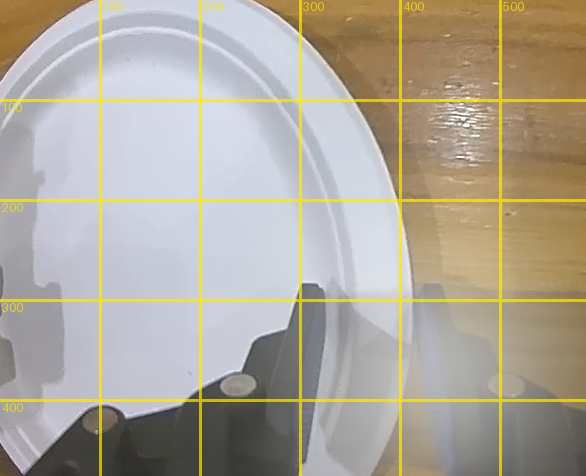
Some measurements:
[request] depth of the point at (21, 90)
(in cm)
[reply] 17.8 cm, roughly.
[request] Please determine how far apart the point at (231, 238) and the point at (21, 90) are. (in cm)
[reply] I get 12.8 cm.
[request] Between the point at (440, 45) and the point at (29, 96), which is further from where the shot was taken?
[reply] It would be the point at (29, 96).
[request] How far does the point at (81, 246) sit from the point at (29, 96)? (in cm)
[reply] Looks like 7.3 cm.
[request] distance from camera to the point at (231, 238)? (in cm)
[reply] It's roughly 15.0 cm from the lens.
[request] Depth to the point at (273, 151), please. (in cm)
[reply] I'd estimate 14.2 cm.
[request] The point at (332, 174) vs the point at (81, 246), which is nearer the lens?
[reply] That would be the point at (332, 174).
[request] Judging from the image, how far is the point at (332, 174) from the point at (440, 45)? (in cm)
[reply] 5.6 cm or so.
